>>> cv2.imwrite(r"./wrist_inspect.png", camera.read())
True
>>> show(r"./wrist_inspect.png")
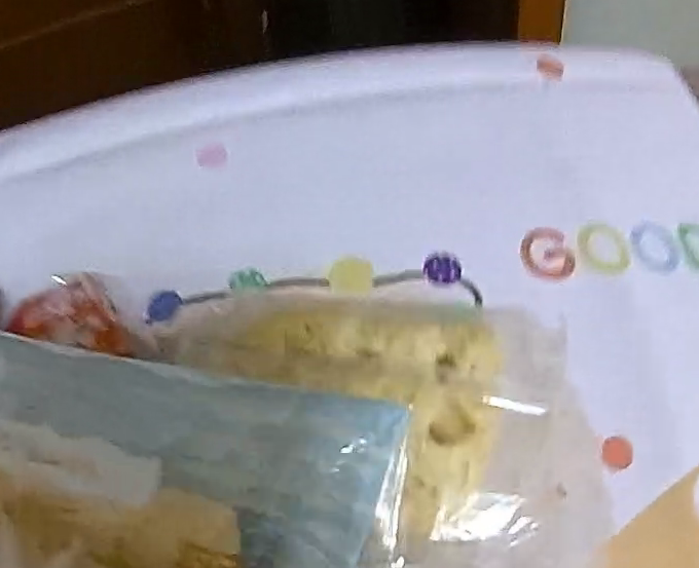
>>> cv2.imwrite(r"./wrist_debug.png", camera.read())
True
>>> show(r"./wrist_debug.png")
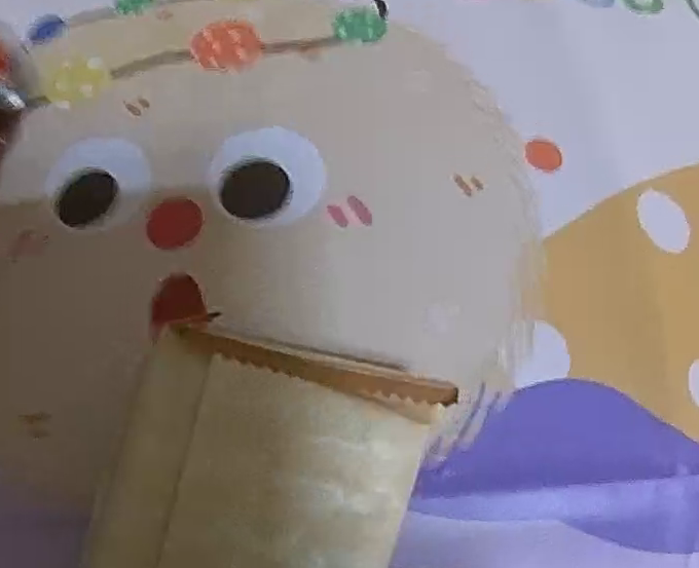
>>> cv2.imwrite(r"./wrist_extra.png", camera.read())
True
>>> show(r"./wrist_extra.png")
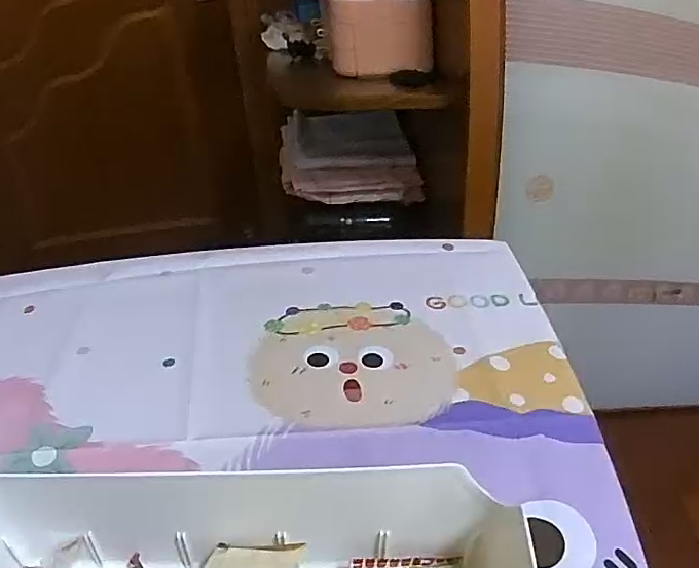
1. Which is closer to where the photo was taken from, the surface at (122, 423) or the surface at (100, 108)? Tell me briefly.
The surface at (122, 423).
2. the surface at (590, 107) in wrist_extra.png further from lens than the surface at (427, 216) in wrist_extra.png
nope
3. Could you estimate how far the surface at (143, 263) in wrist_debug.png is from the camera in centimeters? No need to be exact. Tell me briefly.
Somewhere near 17 cm.
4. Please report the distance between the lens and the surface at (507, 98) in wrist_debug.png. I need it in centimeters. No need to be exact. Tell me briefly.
Maybe 20 cm.
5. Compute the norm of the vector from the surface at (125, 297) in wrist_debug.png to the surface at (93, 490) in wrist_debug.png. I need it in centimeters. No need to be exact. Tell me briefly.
Looks like 6 cm.
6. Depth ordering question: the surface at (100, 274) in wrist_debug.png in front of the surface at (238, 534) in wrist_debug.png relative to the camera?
nope
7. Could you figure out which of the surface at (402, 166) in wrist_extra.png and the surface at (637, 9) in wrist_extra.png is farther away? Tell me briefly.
The surface at (402, 166) in wrist_extra.png is the more distant one.
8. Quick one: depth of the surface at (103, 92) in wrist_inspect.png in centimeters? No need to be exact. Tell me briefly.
Around 140 cm.
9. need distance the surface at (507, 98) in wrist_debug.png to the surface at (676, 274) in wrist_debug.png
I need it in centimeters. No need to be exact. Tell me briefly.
I'd say 7 cm.
